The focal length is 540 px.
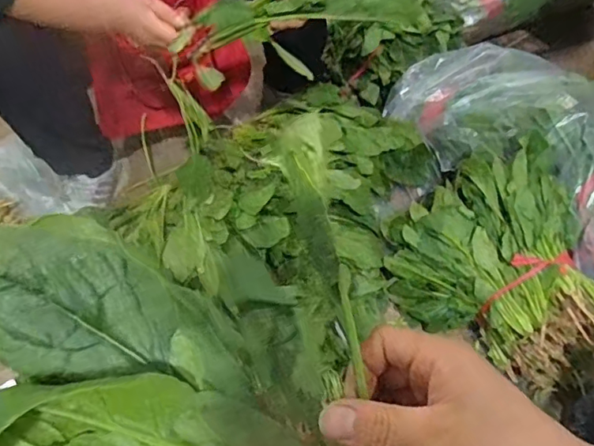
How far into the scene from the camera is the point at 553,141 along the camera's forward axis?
96.7 cm

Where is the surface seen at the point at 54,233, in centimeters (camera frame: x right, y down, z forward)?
(-13.5, 0.6, 31.3)

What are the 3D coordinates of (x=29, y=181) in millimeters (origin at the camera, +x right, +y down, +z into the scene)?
(-570, -89, 1198)

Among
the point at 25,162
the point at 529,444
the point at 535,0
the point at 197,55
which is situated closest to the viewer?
the point at 529,444

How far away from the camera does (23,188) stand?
1.193 meters

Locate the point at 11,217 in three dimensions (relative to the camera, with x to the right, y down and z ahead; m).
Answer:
(-0.633, -0.013, 1.246)

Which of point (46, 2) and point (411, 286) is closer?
point (46, 2)

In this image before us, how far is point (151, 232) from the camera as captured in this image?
112.5 cm

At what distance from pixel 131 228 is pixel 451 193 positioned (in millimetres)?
653

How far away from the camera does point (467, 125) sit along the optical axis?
1.085 meters

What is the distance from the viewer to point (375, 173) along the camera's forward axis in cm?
113.5

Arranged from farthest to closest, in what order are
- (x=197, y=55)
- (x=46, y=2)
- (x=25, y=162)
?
(x=25, y=162) > (x=197, y=55) > (x=46, y=2)

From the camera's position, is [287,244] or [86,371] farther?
[287,244]

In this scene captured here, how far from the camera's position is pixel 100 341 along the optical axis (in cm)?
30.9

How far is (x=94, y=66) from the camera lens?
1048 millimetres

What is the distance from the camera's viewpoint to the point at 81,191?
3.863 feet

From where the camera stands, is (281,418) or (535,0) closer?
(281,418)

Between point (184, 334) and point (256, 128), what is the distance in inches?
37.19

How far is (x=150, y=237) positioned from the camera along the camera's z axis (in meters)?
1.127

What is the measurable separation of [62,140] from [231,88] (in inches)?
13.85

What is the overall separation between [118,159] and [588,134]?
1.040 metres

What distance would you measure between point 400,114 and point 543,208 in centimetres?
40.1

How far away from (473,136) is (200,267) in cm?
58.7
